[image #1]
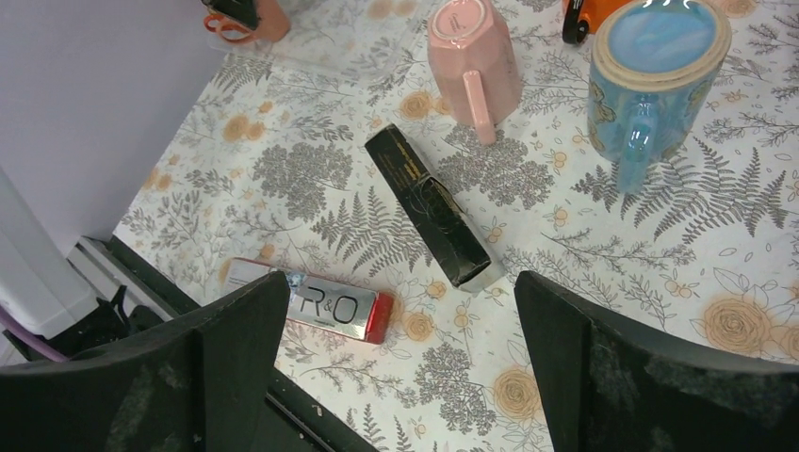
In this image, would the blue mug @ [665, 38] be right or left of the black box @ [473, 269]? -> right
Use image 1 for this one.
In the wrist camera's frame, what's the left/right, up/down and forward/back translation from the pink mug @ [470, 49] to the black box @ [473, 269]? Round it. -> right: 0 cm; down: 19 cm; back: 1 cm
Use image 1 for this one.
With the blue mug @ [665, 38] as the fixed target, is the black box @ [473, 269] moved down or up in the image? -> up
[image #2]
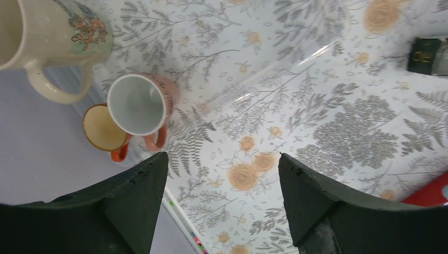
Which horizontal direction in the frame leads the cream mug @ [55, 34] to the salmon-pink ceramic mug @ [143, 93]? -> right
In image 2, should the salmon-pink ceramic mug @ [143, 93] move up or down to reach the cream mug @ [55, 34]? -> up
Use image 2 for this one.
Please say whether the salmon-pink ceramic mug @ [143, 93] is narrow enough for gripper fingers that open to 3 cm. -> nope
